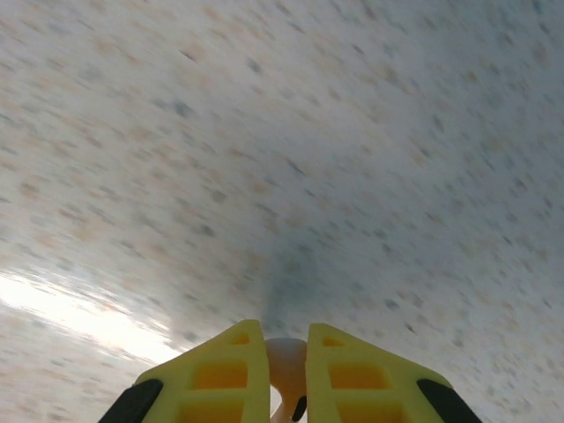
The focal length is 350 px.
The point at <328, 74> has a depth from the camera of 11.0 cm.
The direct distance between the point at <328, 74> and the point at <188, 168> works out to 5.4 cm.
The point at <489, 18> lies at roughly 11.4 cm from the camera.
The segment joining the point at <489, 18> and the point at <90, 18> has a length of 12.6 cm.
